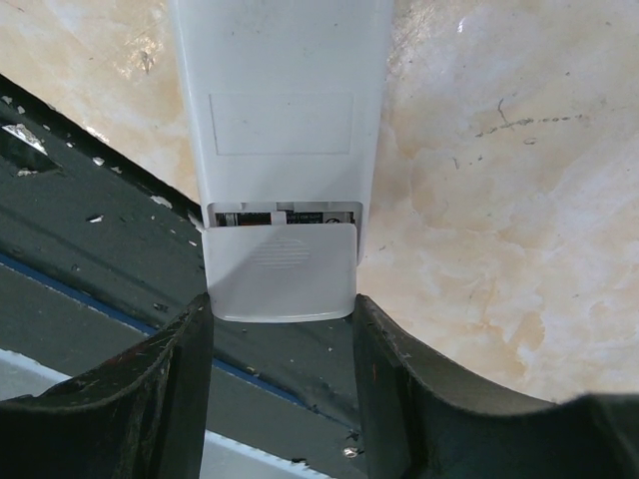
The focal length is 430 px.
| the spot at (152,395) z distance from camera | 0.070 m |
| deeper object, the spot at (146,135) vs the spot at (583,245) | the spot at (583,245) |
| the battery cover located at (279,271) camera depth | 0.136 m |
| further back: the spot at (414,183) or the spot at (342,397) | the spot at (342,397) |
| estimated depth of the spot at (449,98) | 0.133 m |
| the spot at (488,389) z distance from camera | 0.074 m |
